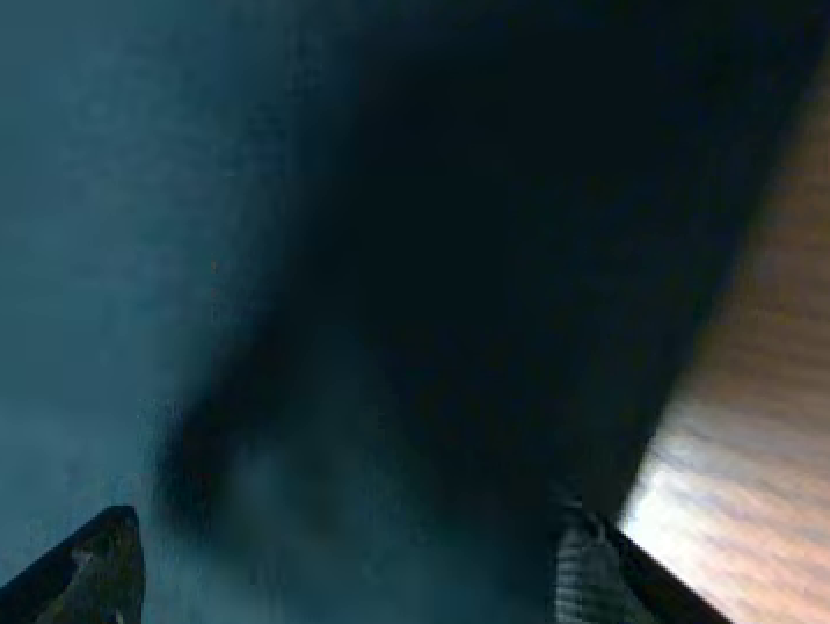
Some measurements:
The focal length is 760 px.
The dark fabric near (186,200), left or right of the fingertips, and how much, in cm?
Left: 2.5 centimeters
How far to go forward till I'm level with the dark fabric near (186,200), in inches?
1.5 inches
